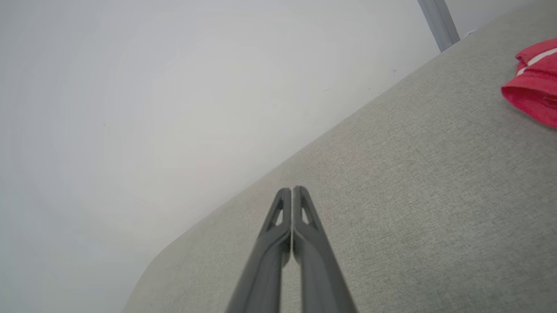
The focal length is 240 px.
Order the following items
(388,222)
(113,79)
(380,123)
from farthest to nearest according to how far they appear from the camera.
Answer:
1. (113,79)
2. (380,123)
3. (388,222)

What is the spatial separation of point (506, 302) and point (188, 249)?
1.620 ft

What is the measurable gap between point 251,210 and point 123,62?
368 millimetres

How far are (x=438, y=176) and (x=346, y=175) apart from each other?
0.103 metres

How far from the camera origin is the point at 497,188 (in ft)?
0.544

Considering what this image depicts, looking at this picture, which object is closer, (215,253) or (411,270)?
(411,270)

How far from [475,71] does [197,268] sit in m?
0.486

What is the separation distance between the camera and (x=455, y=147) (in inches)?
8.28

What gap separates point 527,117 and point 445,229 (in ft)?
0.383

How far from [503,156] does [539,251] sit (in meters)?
0.075

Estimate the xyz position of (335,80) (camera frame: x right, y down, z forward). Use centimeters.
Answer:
(12.1, -16.1, 49.6)

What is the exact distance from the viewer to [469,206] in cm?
17.2

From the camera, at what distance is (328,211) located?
0.270 metres

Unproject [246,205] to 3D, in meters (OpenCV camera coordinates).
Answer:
(-0.057, 0.088, 0.432)

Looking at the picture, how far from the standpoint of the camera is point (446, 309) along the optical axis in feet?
0.485

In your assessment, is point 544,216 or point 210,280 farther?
point 210,280

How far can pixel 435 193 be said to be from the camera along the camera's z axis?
197 millimetres

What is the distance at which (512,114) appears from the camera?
0.191 m

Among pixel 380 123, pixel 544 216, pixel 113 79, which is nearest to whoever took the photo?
pixel 544 216

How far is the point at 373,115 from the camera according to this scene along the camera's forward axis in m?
0.342

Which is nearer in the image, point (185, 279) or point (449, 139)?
point (449, 139)

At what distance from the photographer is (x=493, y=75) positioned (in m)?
0.234

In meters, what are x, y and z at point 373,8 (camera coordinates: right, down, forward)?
(0.187, -0.293, 0.452)
